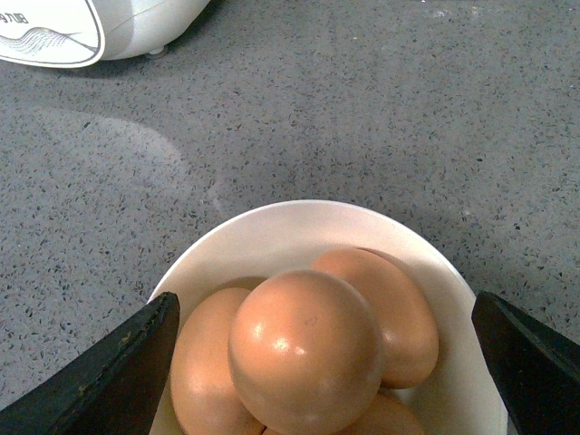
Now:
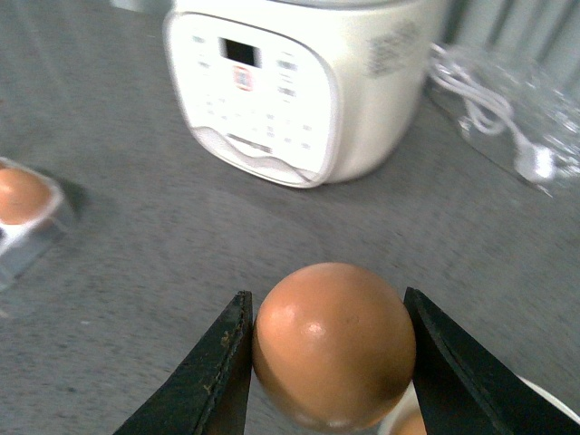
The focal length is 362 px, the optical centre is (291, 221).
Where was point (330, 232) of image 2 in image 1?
[150, 113]
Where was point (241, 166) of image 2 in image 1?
[18, 59]
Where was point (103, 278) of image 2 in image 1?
out of view
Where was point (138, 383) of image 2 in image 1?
out of view
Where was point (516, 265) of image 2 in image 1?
[380, 90]
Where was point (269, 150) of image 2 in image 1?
[23, 19]
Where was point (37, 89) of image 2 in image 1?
out of view
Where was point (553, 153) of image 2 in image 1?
out of view
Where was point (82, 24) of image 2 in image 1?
out of view
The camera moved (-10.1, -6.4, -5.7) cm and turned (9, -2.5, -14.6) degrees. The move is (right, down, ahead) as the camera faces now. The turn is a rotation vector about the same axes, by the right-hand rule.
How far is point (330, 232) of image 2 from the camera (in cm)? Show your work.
In image 1: (150, 113)
Lens distortion: small
Without the rotation = (150, 113) rotated by (-9, 2.5, 14.6) degrees = (196, 145)
Parallax in x = 196 - 330 = -134 px
Pixels from centre = 196 - 291 = -95 px
Depth = (focal length · move right - pixels from centre · move ahead) / parallax = (362 · (-10.1) - (-95) · (-5.7)) / (-134) = (-3656.2 - 541.5) / (-134) = -4197.7 / (-134) = 31.3 cm
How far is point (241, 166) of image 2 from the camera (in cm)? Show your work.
In image 1: (18, 59)
Lens distortion: small
Without the rotation = (18, 59) rotated by (-9, 2.5, 14.6) degrees = (96, 72)
Parallax in x = 96 - 241 = -145 px
Pixels from centre = 96 - 291 = -195 px
Depth = (focal length · move right - pixels from centre · move ahead) / parallax = (362 · (-10.1) - (-195) · (-5.7)) / (-145) = (-3656.2 - 1111.5) / (-145) = -4767.7 / (-145) = 32.9 cm
